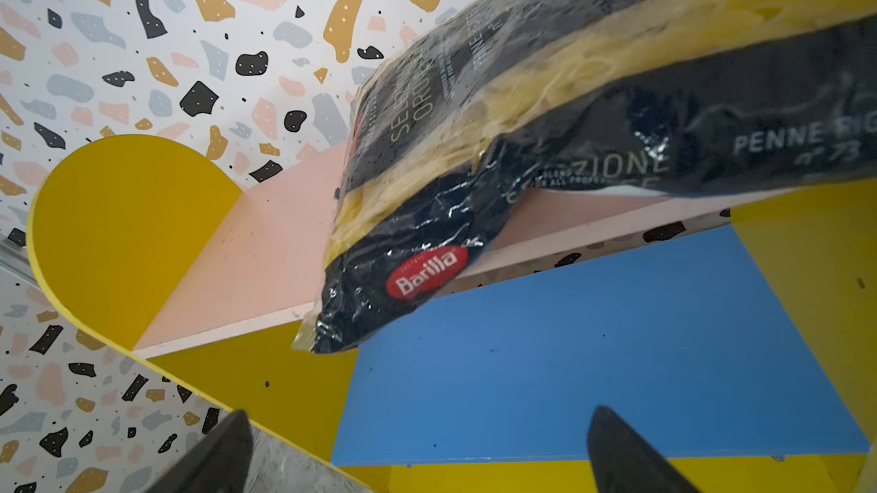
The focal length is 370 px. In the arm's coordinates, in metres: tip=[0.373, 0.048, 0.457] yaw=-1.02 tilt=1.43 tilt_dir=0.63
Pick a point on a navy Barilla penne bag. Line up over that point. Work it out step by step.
Navy Barilla penne bag: pixel (585, 107)
Where the gripper would land: below the picture
Error right in the picture ≈ 0.071 m
Error up in the picture ≈ 0.058 m
Picture right, in the arm's axes = (cos(yaw), sin(yaw)) = (cos(-1.02), sin(-1.02)) = (0.523, -0.852)
Picture up, in the arm's axes = (-sin(yaw), cos(yaw)) = (0.852, 0.523)
Move = error right × picture right + error up × picture up = 0.071 × (0.523, -0.852) + 0.058 × (0.852, 0.523) = (0.087, -0.030) m
Goal = tip + move = (0.373, 0.048) + (0.087, -0.030) = (0.460, 0.018) m
Length of the move = √(0.087² + (-0.030)²) = 0.092 m
Already lined up (within 0.02 m)? 0.092 ≥ 0.02, so no
